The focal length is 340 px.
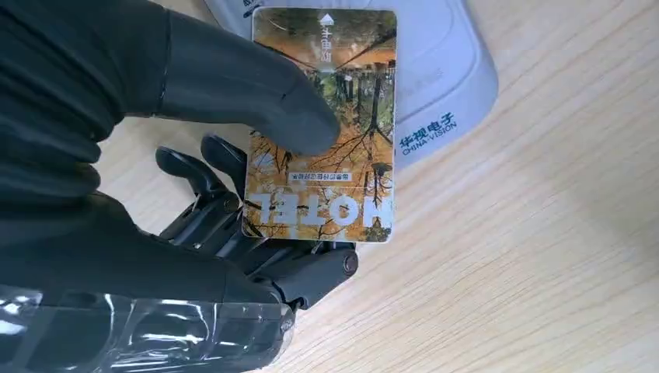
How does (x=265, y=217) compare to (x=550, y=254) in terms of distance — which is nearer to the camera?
(x=265, y=217)

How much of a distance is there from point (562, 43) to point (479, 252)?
11.1 cm

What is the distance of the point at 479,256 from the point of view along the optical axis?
0.185 meters

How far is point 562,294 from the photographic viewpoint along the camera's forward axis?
191 mm

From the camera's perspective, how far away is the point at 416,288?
19.2cm

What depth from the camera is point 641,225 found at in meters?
0.179

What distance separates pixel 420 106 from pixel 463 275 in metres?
0.101

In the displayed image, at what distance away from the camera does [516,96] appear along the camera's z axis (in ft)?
0.533

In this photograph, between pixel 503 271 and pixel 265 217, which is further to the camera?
pixel 503 271

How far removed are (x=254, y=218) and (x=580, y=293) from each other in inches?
7.45

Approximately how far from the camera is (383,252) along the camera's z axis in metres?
0.185

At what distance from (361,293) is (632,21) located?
0.612ft

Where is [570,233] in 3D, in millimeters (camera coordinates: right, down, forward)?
(131, 24, 181)

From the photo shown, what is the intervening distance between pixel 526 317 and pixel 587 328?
37mm

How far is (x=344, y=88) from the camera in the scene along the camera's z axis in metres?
0.128

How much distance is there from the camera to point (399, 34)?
0.140m

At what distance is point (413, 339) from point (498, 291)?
0.057m

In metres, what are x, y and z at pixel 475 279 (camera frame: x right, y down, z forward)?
(0.082, 0.051, 0.189)

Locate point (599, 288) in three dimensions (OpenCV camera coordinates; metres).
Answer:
(0.154, 0.057, 0.189)

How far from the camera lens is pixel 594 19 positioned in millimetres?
153

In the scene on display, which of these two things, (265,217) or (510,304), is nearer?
(265,217)
